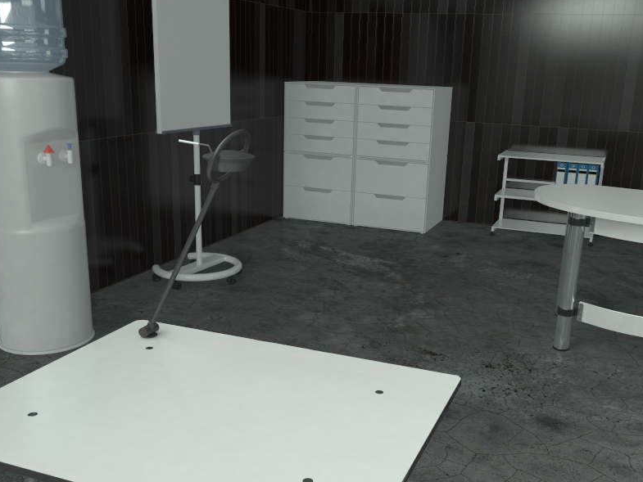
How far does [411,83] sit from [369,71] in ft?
1.33

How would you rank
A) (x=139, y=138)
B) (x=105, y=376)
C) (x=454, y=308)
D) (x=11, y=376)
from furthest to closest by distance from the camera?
1. (x=139, y=138)
2. (x=454, y=308)
3. (x=11, y=376)
4. (x=105, y=376)

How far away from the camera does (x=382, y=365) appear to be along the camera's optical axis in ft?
5.68

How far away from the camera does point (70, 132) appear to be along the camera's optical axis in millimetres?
3273

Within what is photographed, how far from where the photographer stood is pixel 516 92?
594 cm

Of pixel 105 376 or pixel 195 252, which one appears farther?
pixel 195 252

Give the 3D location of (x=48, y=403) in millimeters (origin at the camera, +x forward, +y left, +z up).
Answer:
(1525, 560, -334)

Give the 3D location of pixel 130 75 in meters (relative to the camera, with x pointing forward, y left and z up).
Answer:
(4.33, 1.12, 0.97)

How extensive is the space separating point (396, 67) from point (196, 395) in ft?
16.9

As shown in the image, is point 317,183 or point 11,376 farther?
point 317,183

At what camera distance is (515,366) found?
335 centimetres

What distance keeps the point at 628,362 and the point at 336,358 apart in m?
2.19

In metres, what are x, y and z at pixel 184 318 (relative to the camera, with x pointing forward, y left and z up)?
(3.89, 0.72, -0.41)

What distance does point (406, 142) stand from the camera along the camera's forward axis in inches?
251

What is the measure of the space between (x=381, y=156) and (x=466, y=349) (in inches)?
105

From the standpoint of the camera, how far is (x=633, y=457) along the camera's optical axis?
2585mm

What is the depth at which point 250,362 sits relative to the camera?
1.73 meters

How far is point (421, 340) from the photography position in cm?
364

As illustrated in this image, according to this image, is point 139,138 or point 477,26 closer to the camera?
point 139,138

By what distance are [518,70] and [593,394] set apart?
138 inches

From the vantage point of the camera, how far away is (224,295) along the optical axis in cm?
429

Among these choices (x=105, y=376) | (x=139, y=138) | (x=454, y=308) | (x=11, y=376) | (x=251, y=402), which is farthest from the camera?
(x=139, y=138)

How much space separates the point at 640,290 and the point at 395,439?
3.64 metres
